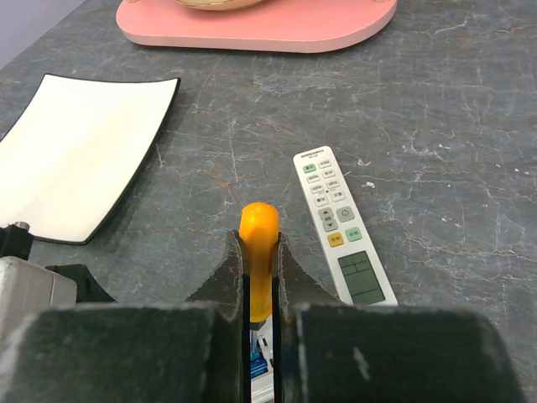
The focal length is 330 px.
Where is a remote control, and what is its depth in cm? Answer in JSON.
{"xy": [358, 276], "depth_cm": 23.1}
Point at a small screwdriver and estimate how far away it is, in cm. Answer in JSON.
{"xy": [260, 227], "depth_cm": 12.5}
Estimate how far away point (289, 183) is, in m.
0.303
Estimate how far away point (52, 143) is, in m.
0.380
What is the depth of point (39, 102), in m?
0.415
